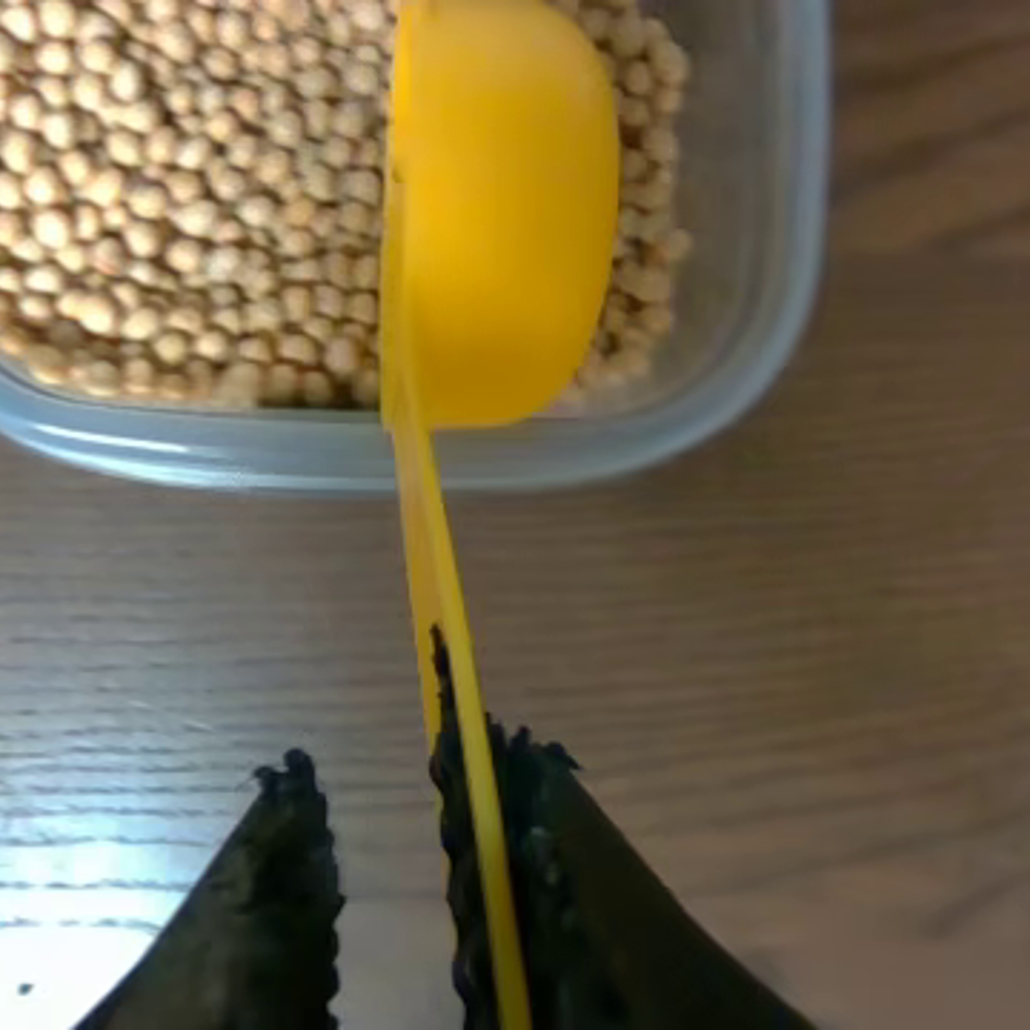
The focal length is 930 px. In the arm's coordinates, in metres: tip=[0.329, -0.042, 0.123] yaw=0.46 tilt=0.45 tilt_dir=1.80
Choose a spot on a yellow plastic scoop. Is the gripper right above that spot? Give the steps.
Yellow plastic scoop: at (499, 190)
Going straight down, the gripper lands at: (328, 658)
Error right in the picture ≈ 0.022 m
Error up in the picture ≈ 0.084 m
Picture right, in the arm's axes = (cos(yaw), sin(yaw)) = (cos(0.46), sin(0.46)) = (0.896, 0.444)
Picture up, in the arm's axes = (-sin(yaw), cos(yaw)) = (-0.444, 0.896)
Move = error right × picture right + error up × picture up = 0.022 × (0.896, 0.444) + 0.084 × (-0.444, 0.896) = (-0.018, 0.085) m
Goal = tip + move = (0.329, -0.042) + (-0.018, 0.085) = (0.311, 0.043) m
Distance to move = √((-0.018)² + 0.085²) = 0.087 m
Lined up (within 0.02 m)? 0.087 ≥ 0.02, so no
